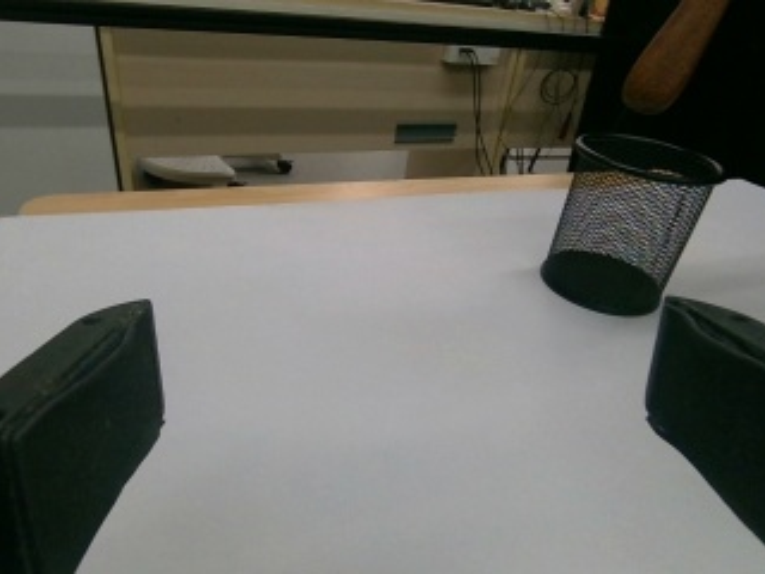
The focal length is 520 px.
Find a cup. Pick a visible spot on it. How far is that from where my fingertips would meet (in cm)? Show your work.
Where the fingertips would meet: pixel (394, 321), depth ≈ 11.4 cm
Cup: pixel (641, 182), depth ≈ 30.2 cm
Ahead = object depth - fingertip depth = 30.2 - 11.4 = 18.8 cm
Right of the fingertips ≈ 16.1 cm
Down from the fingertips ≈ -6.8 cm
Straight-line distance = √(ahead² + right² + down²) = √(18.8² + 16.1² + (-6.8)²) = 25.7 cm
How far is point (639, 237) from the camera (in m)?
0.318
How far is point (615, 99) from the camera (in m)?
1.396
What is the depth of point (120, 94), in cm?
127.8
